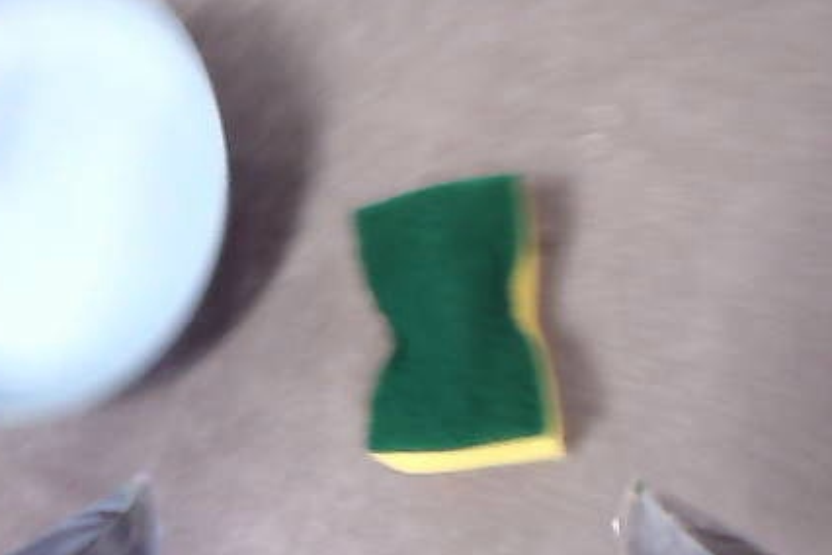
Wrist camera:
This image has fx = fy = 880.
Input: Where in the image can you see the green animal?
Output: Can't see any green animal.
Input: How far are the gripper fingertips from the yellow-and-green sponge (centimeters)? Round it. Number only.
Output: 19
